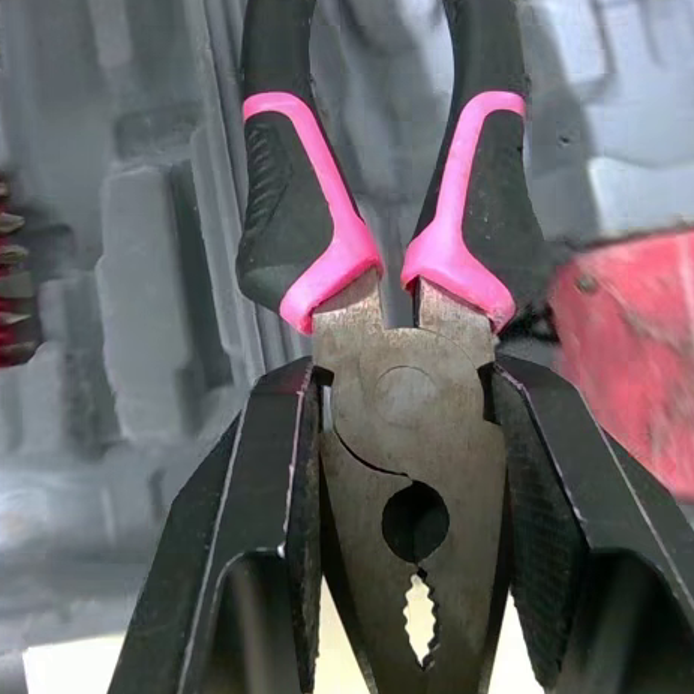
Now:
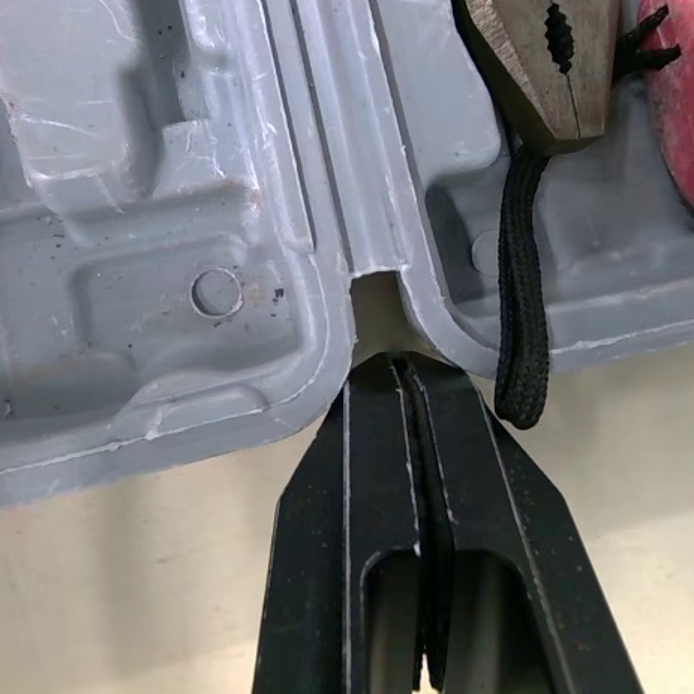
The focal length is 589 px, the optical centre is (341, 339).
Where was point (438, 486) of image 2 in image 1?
on the gripper
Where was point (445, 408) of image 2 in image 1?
on the gripper
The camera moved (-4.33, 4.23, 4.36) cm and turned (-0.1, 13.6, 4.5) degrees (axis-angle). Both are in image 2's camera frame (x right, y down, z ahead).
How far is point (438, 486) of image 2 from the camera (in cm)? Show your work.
In image 1: it moves with the camera, so can't triangulate
Estimated depth ≈ 6.4 cm
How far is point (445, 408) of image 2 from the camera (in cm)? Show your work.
In image 1: it moves with the camera, so can't triangulate
Estimated depth ≈ 7.3 cm
